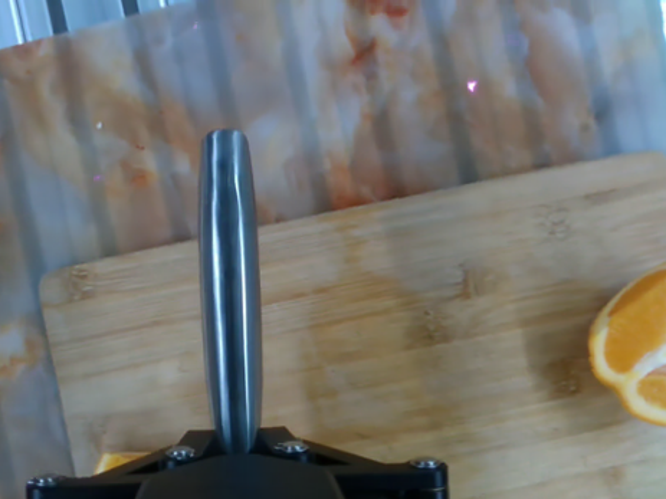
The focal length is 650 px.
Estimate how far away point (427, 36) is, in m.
0.355
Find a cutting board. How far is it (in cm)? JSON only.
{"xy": [436, 292], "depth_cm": 34.0}
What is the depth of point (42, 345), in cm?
35.4
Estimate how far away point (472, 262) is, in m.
0.340
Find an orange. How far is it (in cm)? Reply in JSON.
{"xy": [645, 330], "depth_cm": 30.5}
